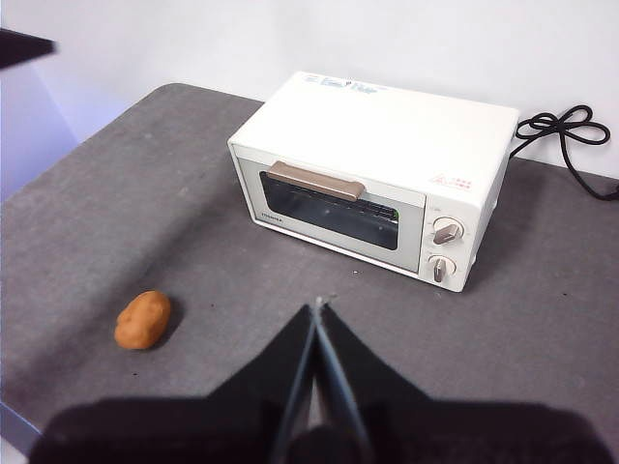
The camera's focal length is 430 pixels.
1. What's the minimum gripper opening that fits around the round orange-brown potato?
(A) 30.6 cm
(B) 6.3 cm
(C) 18.1 cm
(D) 10.7 cm
B
2. What's the camera's distance to the round orange-brown potato?
(A) 61.1 cm
(B) 18.8 cm
(C) 33.9 cm
(D) 10.4 cm
A
